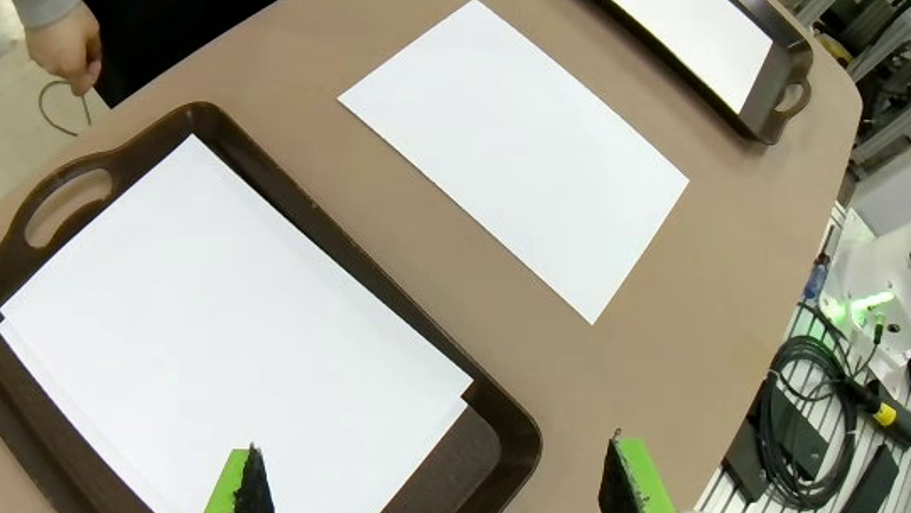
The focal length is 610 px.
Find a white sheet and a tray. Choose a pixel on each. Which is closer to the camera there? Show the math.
White sheet: at (483, 112), depth ≈ 55.3 cm
Tray: at (476, 469), depth ≈ 43.2 cm
Depths: 43.2 < 55.3
Closer to the camera: tray
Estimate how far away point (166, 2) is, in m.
0.620
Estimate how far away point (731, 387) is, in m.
0.514
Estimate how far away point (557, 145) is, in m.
0.560
